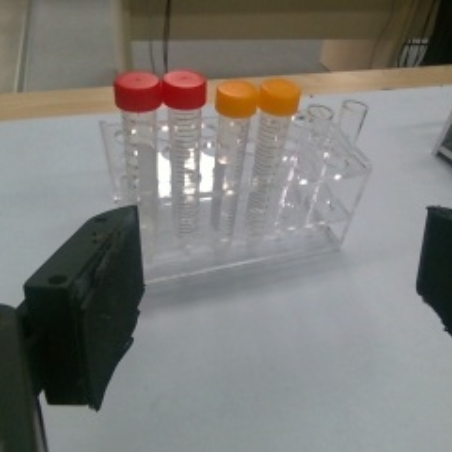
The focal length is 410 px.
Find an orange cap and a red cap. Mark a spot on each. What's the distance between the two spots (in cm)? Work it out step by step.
Orange cap: pixel (238, 93), depth ≈ 19.7 cm
Red cap: pixel (138, 85), depth ≈ 17.8 cm
Difference across the image ≈ 4.4 cm
Depth difference = 19.7 − 17.8 = 1.9 cm
Total distance = √(difference across the image² + depth difference²) = √(4.4² + 1.9²) = 4.8 cm
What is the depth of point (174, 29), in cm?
144.5
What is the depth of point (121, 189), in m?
0.22
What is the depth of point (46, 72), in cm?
197.0
